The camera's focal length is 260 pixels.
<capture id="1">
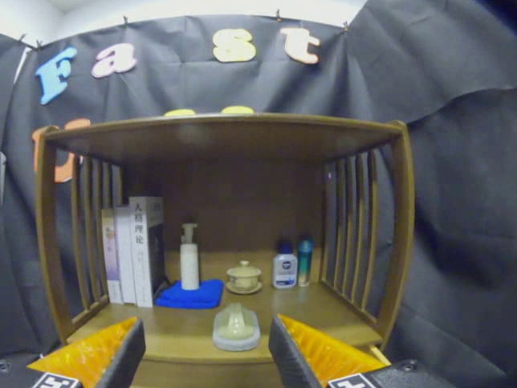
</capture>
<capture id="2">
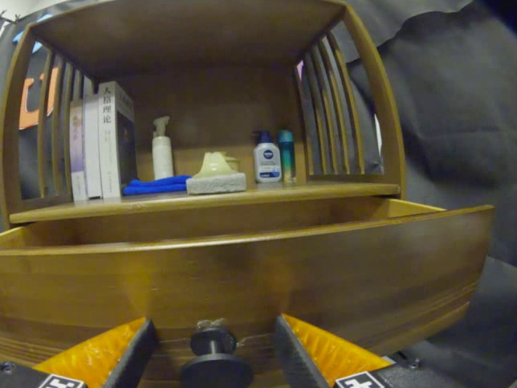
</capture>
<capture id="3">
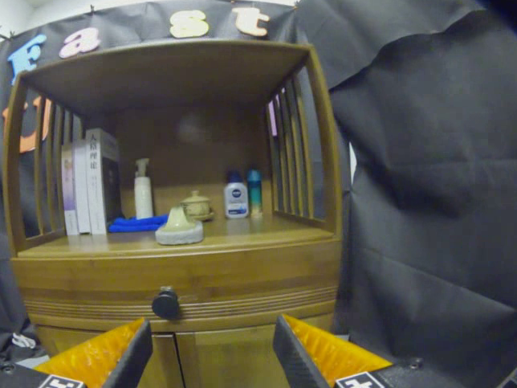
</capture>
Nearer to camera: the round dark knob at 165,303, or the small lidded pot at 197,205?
round dark knob
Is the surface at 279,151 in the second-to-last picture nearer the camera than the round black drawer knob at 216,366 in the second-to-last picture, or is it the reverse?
round black drawer knob at 216,366 in the second-to-last picture
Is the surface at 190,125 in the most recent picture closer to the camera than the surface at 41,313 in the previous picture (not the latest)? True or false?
False
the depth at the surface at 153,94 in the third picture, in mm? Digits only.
556
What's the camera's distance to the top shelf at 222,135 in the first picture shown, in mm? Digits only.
396
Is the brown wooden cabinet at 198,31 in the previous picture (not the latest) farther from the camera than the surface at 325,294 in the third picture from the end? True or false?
False
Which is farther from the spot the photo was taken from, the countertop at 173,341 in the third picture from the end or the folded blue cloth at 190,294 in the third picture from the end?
folded blue cloth
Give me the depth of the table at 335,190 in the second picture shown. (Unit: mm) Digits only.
304
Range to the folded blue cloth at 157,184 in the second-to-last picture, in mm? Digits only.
455
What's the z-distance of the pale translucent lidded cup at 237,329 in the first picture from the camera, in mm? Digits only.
336
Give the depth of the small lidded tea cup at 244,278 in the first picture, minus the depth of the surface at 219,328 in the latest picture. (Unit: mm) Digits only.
230
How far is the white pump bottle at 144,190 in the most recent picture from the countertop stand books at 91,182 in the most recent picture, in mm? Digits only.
151
